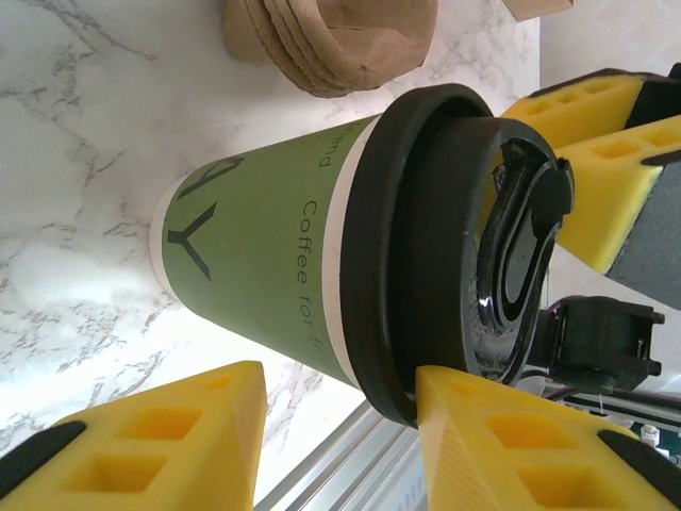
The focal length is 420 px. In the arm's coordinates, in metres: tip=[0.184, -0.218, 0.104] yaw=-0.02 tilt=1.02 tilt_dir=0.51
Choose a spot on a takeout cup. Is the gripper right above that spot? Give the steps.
Takeout cup: pixel (267, 267)
Where the gripper would land: (343, 383)
Error right in the picture ≈ -0.002 m
Error up in the picture ≈ 0.025 m
Picture right, in the arm's axes = (cos(yaw), sin(yaw)) = (cos(-0.02), sin(-0.02)) = (1.000, -0.020)
Picture up, in the arm's axes = (-sin(yaw), cos(yaw)) = (0.020, 1.000)
Move = error right × picture right + error up × picture up = -0.002 × (1.000, -0.020) + 0.025 × (0.020, 1.000) = (-0.002, 0.025) m
Target = tip + move = (0.184, -0.218) + (-0.002, 0.025) = (0.182, -0.193) m
Distance to move = √((-0.002)² + 0.025²) = 0.025 m
Lined up (within 0.02 m)? 0.025 ≥ 0.02, so no
